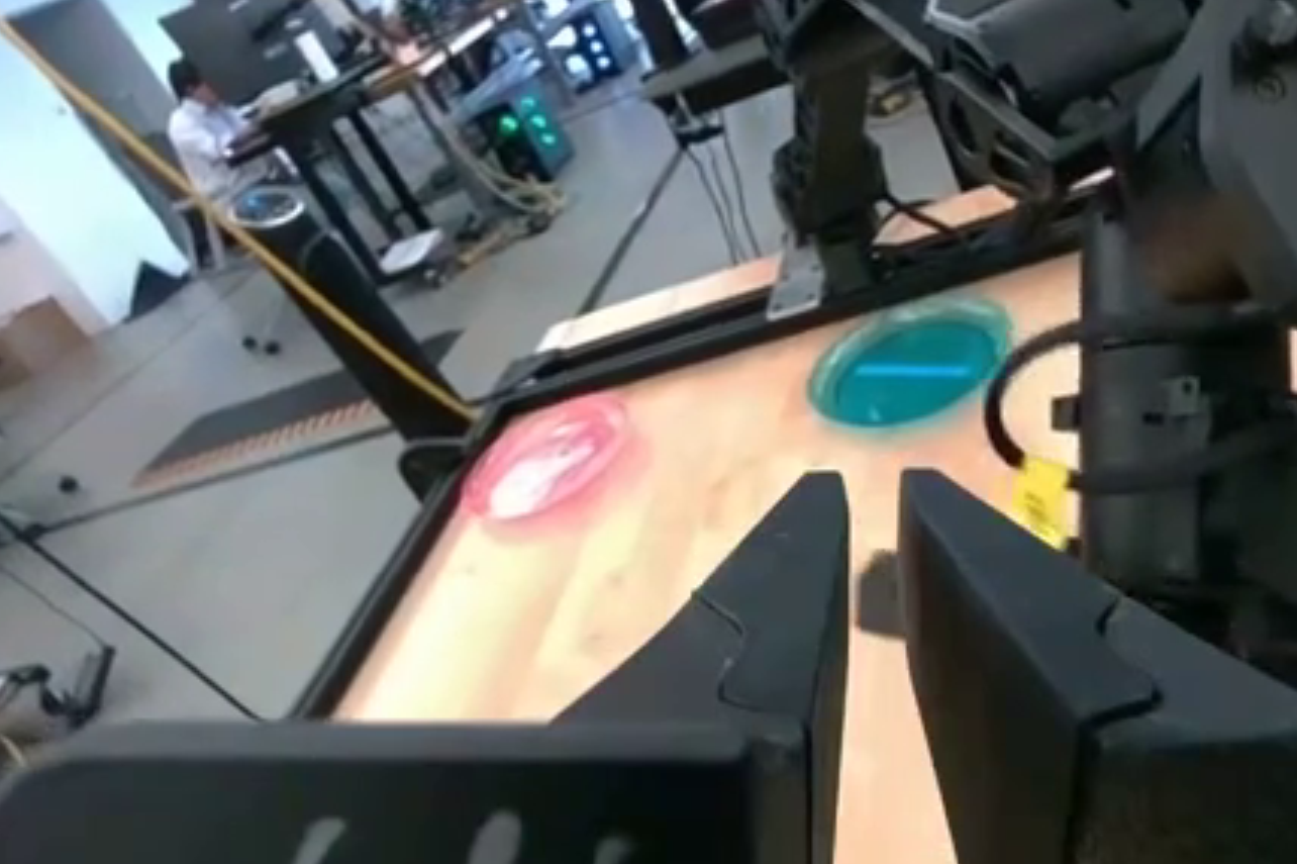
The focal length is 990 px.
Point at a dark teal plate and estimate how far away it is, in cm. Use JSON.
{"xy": [901, 371], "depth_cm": 74.1}
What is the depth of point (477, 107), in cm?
497.5
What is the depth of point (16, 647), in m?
2.99
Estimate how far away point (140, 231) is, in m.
5.42
